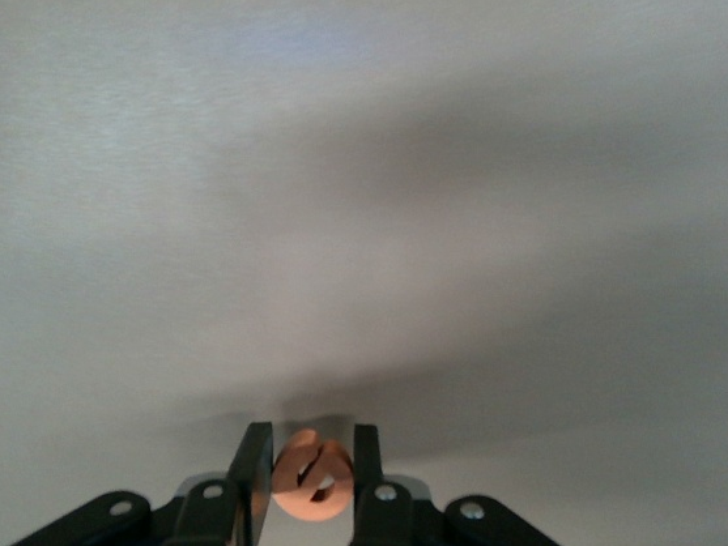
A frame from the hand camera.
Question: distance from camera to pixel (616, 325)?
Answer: 15.8 cm

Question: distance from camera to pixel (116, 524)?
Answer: 10.3 cm

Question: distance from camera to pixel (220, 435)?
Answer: 17.1 cm

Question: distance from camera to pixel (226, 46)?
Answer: 13.8 cm

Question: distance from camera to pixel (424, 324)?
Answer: 15.9 cm

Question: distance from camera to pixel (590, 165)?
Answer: 14.5 cm

